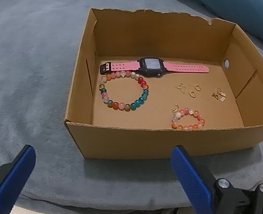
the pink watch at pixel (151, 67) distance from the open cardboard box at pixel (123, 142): 0.18 m
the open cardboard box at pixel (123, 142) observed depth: 0.16 m
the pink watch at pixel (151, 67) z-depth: 0.30 m
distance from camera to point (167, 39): 0.30 m
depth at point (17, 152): 0.20 m
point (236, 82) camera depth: 0.30 m
